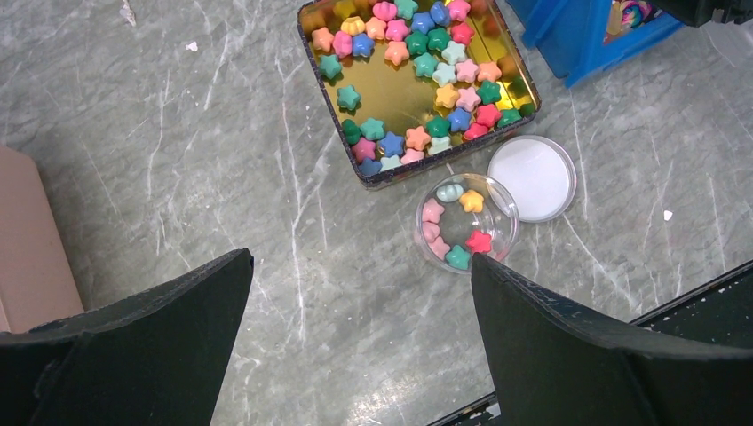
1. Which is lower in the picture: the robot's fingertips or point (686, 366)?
Point (686, 366).
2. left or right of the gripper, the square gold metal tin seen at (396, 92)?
Right.
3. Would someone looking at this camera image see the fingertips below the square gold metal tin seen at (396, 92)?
Yes.
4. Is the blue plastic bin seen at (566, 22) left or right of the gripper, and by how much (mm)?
Right by 168 millimeters.
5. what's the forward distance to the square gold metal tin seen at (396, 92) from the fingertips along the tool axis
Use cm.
Around 25.3 centimeters.
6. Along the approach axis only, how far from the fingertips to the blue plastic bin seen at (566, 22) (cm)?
Around 25.6 centimeters.
